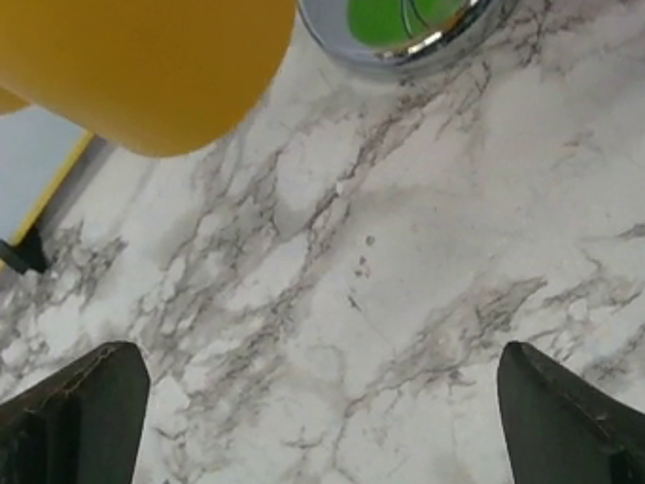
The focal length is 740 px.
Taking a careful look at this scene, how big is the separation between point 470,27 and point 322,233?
0.14 m

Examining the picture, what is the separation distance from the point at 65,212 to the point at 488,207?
356mm

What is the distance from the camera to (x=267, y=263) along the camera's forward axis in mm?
453

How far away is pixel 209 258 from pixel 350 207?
0.12 metres

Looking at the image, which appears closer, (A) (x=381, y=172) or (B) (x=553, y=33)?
(B) (x=553, y=33)

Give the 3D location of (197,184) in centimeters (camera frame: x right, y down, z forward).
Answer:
(-8.2, -3.8, 49.5)

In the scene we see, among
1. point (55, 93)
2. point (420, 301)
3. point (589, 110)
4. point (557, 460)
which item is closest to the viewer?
point (557, 460)

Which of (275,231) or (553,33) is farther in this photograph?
(275,231)

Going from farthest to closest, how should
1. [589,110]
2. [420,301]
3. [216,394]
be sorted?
[216,394], [420,301], [589,110]

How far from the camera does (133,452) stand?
0.14m

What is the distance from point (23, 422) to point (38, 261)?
51.8cm

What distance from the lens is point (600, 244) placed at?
33.2 centimetres

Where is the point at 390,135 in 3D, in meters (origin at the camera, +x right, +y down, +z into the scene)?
(0.037, -0.058, 0.405)

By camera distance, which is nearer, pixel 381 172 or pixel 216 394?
pixel 381 172

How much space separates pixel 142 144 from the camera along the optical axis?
0.22m

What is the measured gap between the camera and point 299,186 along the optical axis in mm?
441

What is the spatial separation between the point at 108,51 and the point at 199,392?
33.0 centimetres

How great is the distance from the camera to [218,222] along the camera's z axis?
1.576 ft

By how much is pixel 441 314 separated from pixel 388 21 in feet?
0.50

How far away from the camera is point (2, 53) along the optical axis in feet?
0.58

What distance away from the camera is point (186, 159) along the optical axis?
503 mm

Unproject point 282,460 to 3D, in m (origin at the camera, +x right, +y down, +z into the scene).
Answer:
(-0.023, 0.129, 0.436)

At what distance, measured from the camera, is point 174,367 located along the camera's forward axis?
0.50 metres
